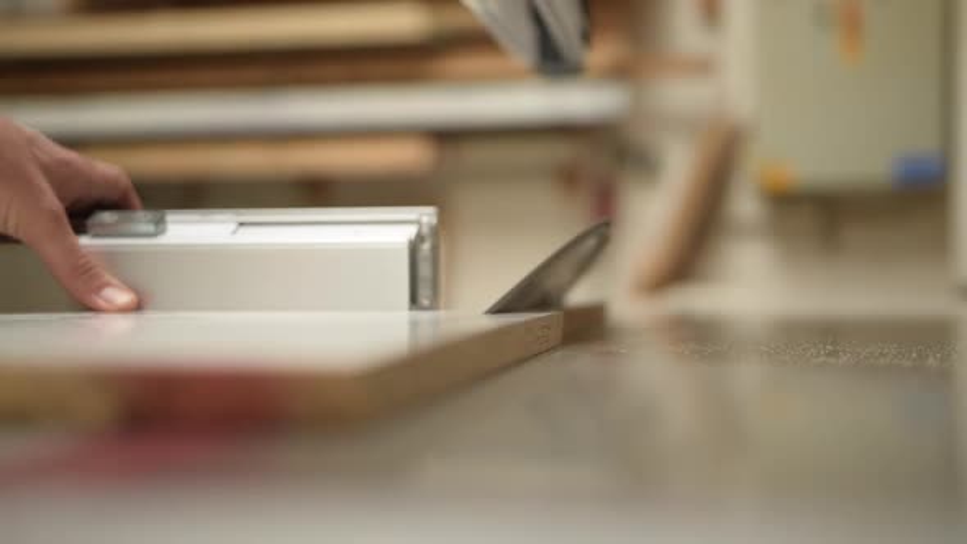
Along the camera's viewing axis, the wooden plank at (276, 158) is 214 cm out.
